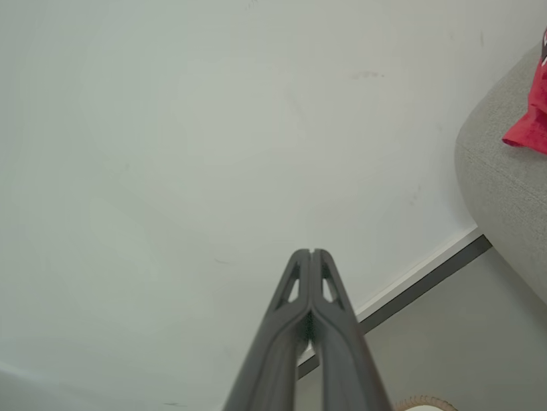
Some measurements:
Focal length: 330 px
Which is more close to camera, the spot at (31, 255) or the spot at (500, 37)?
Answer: The spot at (500, 37)
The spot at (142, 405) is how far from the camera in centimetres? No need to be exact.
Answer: Approx. 89 centimetres
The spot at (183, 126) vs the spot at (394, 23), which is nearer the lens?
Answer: The spot at (394, 23)
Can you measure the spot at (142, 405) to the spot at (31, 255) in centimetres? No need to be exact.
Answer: Approx. 51 centimetres
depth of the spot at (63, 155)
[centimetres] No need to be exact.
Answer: Approx. 59 centimetres
